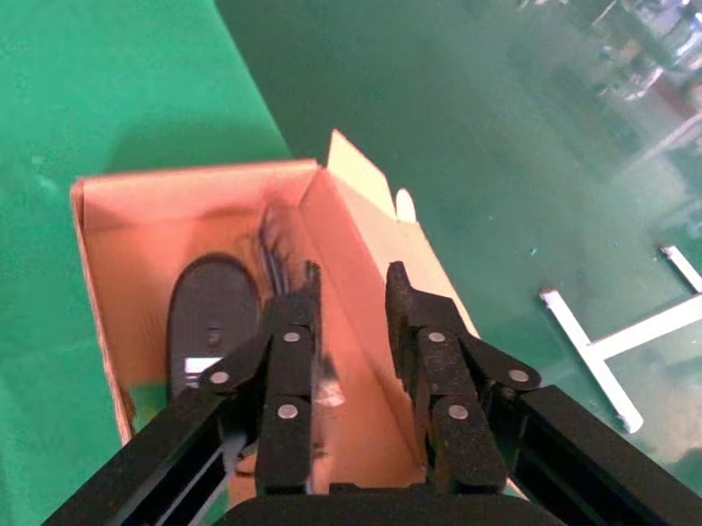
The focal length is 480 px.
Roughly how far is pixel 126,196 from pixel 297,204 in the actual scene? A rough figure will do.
~146mm.
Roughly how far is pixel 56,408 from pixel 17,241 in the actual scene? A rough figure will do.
~125mm.
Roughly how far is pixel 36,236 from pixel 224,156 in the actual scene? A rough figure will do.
~178mm.
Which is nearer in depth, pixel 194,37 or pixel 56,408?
Pixel 56,408.
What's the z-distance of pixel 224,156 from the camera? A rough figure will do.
~447mm.
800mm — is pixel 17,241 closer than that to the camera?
Yes.
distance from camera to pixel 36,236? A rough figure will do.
~330mm.
